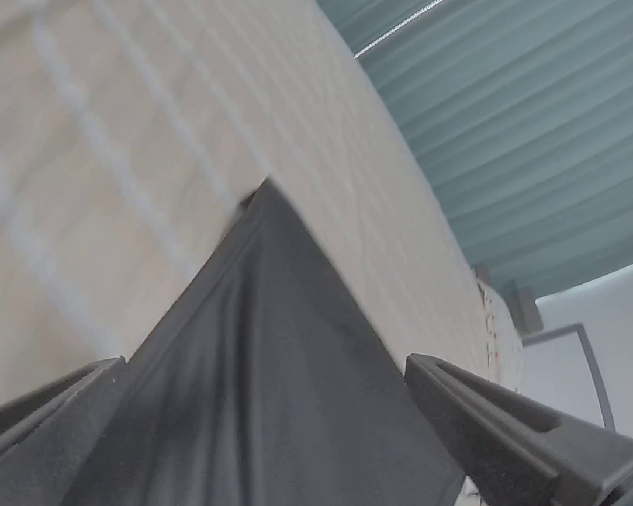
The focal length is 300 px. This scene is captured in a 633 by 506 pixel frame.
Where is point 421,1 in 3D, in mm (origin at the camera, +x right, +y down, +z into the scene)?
(508, -1072, 1051)

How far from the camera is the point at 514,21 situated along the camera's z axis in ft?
3.242

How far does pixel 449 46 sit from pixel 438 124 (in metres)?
0.361

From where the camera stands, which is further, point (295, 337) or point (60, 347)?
point (295, 337)

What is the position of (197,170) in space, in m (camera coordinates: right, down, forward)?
(-0.095, -0.065, 0.225)

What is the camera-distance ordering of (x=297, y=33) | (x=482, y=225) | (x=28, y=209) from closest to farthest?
1. (x=28, y=209)
2. (x=297, y=33)
3. (x=482, y=225)

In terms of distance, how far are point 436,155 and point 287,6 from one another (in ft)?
3.485

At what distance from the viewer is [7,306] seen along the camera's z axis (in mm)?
99

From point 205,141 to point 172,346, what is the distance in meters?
0.174

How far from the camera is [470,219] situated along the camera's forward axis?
157.6cm

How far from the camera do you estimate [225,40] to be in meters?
0.321

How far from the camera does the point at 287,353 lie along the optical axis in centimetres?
22.3

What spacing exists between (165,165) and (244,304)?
0.118 metres

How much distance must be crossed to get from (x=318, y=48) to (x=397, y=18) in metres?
0.794

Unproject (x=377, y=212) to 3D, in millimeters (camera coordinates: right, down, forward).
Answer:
(110, -71, 540)

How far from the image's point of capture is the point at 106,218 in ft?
0.503

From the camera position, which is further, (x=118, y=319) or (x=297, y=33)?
(x=297, y=33)

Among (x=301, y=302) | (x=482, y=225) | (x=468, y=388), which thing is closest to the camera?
(x=468, y=388)

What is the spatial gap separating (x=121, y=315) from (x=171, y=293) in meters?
0.036

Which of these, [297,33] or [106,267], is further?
[297,33]

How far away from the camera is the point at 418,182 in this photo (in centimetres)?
99.8

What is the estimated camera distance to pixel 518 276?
1703mm

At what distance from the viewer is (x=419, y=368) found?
0.309 feet
